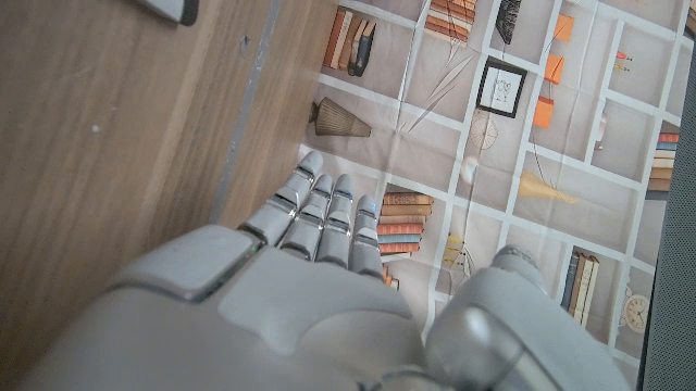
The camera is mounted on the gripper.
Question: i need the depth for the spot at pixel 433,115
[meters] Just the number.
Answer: 0.526

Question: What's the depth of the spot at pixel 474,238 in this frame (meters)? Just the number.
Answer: 0.525

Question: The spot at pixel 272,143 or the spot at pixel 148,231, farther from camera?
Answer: spot at pixel 272,143

